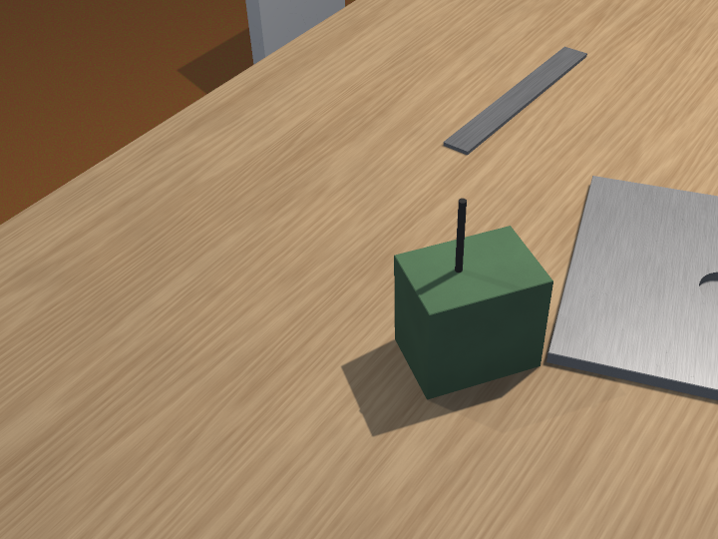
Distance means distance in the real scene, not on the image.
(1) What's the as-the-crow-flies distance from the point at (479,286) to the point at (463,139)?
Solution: approx. 0.289 m
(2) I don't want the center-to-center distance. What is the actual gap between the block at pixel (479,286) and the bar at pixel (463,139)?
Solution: approx. 0.198 m
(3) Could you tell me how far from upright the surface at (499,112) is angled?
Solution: approx. 90 deg
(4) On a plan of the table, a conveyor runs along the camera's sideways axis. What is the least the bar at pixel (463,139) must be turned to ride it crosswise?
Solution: approx. 41 deg
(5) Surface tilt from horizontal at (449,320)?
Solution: approx. 90 deg
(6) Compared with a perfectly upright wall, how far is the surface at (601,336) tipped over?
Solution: approx. 90 deg
